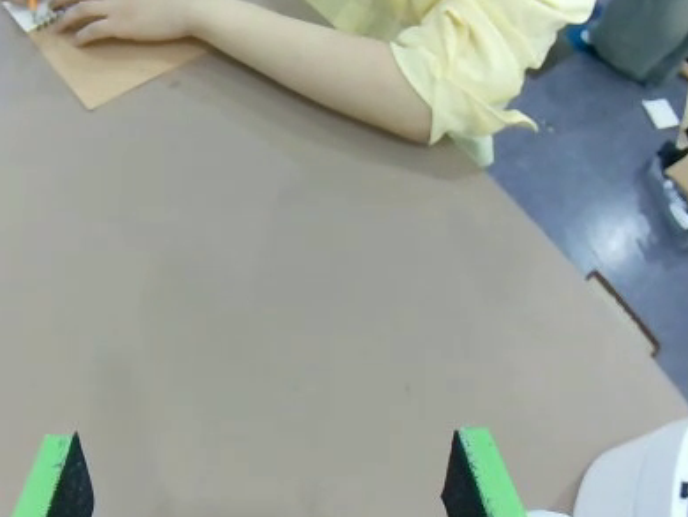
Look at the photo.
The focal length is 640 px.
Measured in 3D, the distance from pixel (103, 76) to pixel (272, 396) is 0.348 meters.
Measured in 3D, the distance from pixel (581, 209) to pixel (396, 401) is 1.449 meters.
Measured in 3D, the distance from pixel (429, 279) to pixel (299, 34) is 0.252 meters.
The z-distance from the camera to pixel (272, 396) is 0.472 meters.
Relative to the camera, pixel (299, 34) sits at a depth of 0.566 meters.
